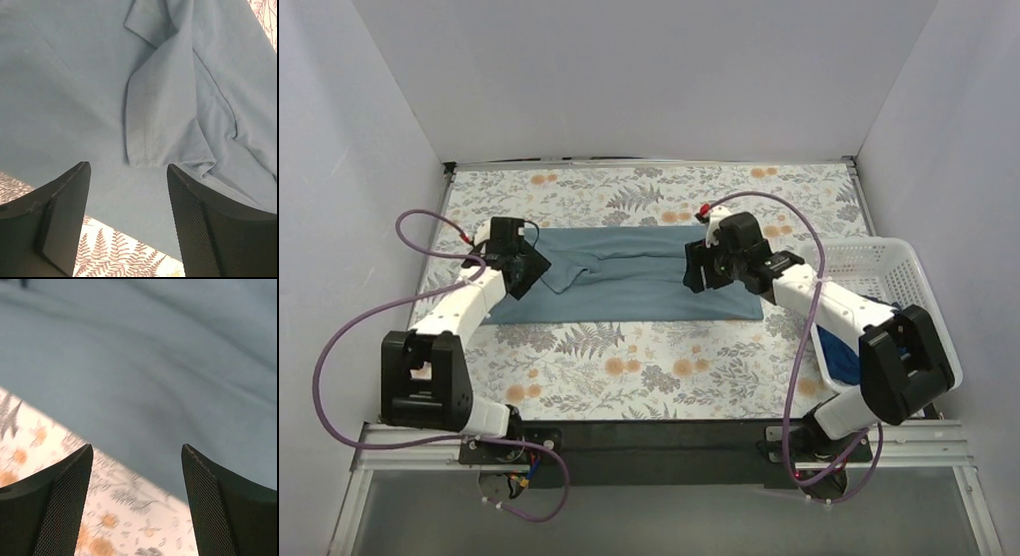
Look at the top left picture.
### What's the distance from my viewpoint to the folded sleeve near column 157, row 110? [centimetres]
Approximately 22.9 cm.

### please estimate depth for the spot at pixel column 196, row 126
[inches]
Approximately 10.0 in.

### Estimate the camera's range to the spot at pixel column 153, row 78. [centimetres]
Approximately 21.7 cm.

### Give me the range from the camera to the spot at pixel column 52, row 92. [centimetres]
Approximately 18.6 cm.

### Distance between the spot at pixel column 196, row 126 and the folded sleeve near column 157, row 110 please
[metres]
Approximately 0.054 m.

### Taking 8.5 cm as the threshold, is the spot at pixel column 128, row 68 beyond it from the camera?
Yes.

